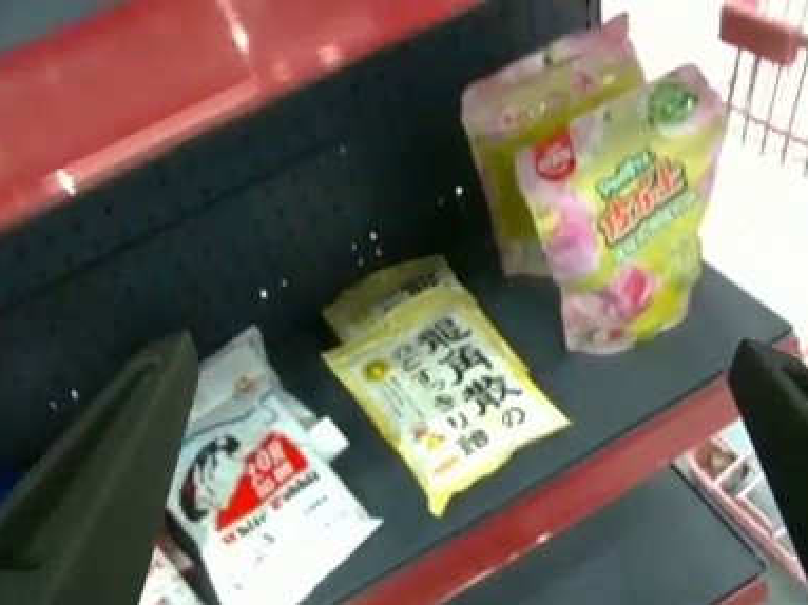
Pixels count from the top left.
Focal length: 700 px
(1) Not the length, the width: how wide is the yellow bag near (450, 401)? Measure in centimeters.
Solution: Looks like 13.6 centimeters.
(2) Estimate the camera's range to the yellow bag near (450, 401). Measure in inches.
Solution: Close to 22.7 inches.
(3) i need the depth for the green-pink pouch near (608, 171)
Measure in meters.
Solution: It's about 0.511 meters away.
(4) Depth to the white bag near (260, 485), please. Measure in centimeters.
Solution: 55.0 centimeters or so.
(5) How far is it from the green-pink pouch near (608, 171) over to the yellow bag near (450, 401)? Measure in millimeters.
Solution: Around 214 millimeters.
